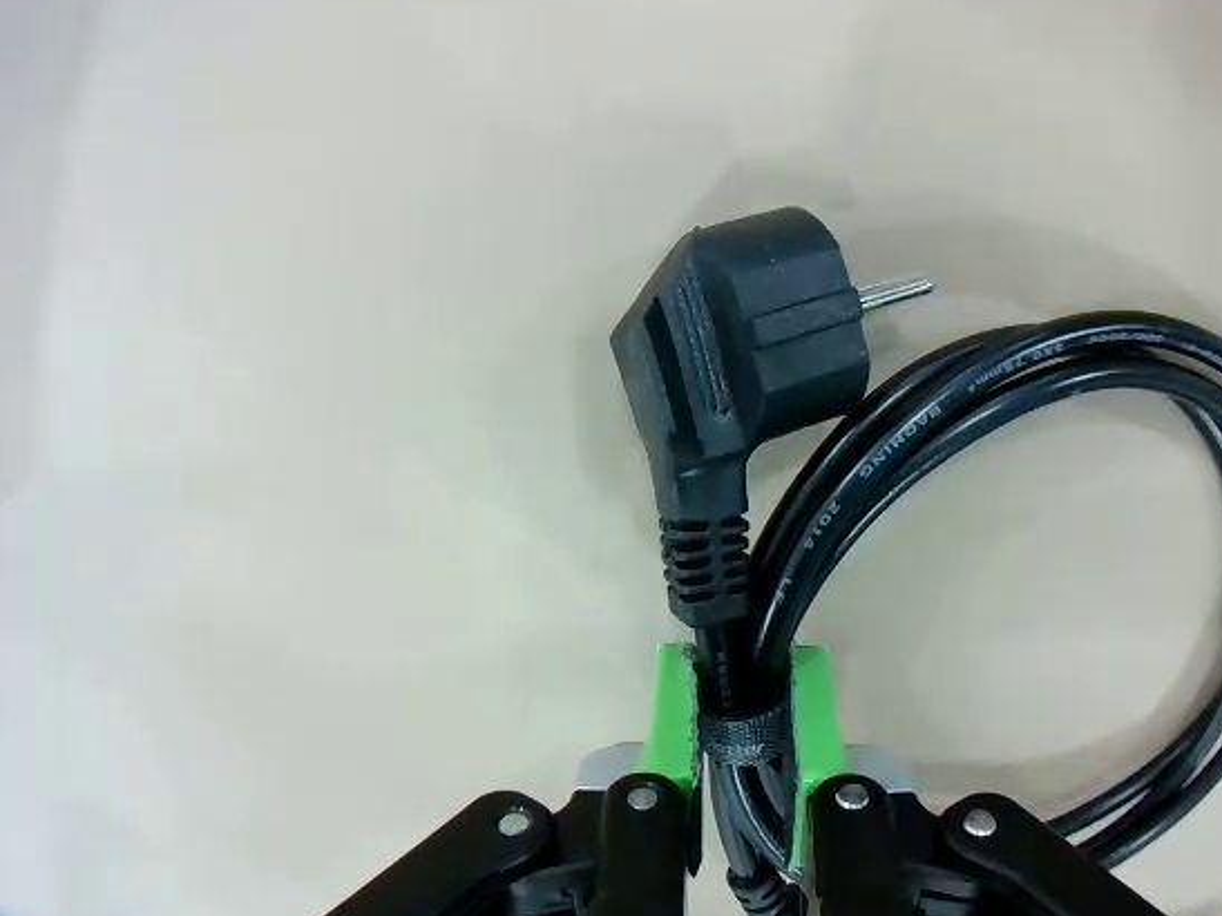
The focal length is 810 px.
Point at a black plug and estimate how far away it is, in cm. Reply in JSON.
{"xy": [742, 349], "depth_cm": 11.6}
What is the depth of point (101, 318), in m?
0.154
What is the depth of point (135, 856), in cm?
23.9
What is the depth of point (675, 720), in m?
0.118
